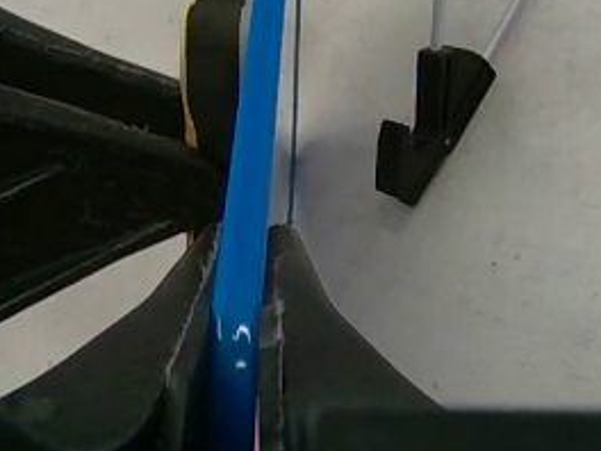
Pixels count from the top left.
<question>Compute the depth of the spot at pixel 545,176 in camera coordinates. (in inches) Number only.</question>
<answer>14</answer>
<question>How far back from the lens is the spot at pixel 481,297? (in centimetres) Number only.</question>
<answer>35</answer>
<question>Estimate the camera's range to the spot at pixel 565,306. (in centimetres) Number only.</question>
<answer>33</answer>
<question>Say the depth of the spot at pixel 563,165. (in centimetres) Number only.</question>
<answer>36</answer>
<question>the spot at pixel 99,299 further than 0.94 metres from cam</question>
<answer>No.</answer>
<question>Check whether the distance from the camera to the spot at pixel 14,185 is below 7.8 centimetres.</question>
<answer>No.</answer>
